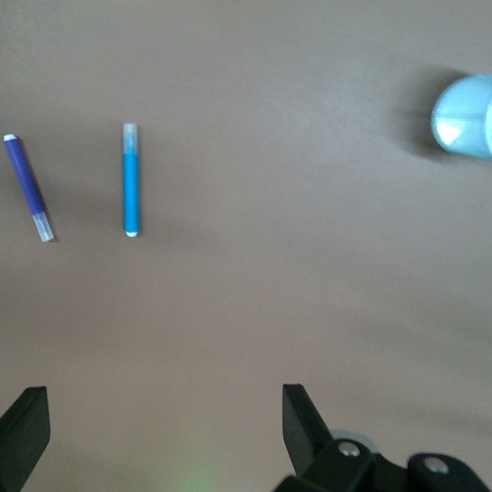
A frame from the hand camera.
Drag the blue cup horizontally toward the nearest side edge of the frame. Which of its sides is at the back, right or left?
Left.
If the blue cup is the target, is a rightward correction in the camera view the wrong move?
No.
